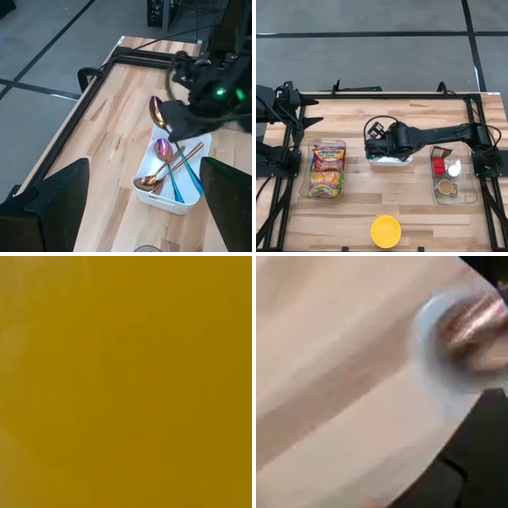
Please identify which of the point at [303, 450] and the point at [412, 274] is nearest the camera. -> The point at [412, 274]
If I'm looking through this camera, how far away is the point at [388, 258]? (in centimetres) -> 34.1 centimetres
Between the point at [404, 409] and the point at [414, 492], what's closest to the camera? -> The point at [414, 492]
